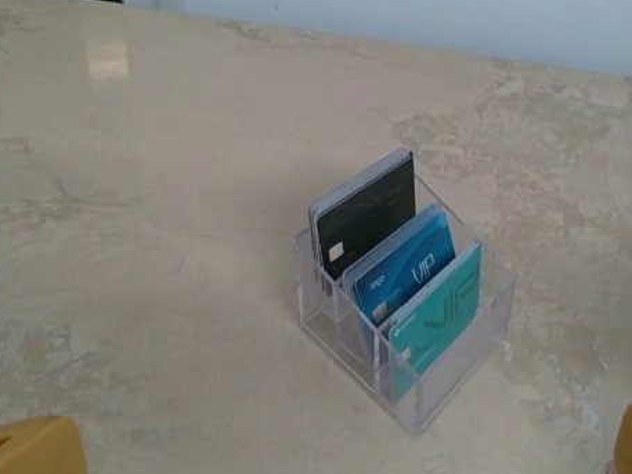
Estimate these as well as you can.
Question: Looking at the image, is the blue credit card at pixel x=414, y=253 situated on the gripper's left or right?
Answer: Right.

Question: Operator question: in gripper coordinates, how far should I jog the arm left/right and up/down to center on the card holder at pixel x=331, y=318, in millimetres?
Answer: Left by 6 millimetres / down by 104 millimetres.

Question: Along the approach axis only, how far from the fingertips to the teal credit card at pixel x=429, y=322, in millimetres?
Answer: 186 millimetres.

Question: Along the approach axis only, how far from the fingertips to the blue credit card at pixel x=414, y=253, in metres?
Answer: 0.211 metres.

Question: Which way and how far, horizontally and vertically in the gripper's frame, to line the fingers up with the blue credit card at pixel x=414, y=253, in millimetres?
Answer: Right by 42 millimetres / down by 77 millimetres.

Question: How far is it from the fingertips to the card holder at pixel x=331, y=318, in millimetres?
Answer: 212 millimetres.

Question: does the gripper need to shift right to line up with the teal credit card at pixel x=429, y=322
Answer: Yes.

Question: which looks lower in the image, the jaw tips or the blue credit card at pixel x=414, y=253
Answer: The jaw tips.

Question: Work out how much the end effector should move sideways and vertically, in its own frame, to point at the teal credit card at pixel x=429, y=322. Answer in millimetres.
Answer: Right by 49 millimetres / down by 108 millimetres.

